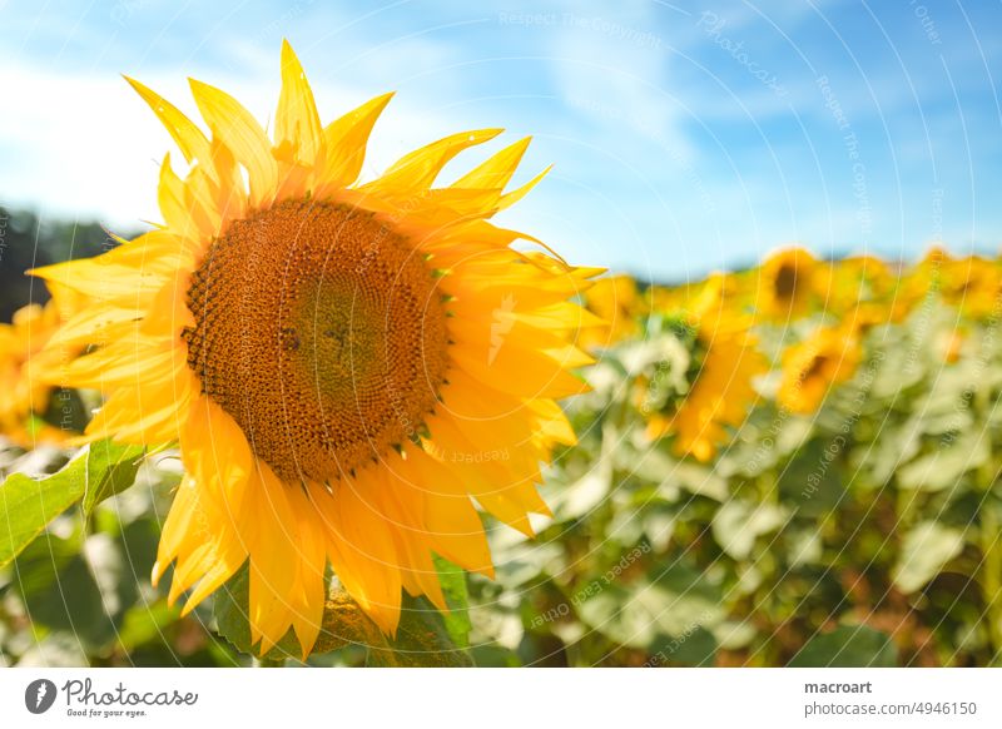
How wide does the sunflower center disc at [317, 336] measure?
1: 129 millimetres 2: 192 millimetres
1
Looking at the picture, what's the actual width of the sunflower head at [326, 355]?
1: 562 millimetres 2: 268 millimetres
2
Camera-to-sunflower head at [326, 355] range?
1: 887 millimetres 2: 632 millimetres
2
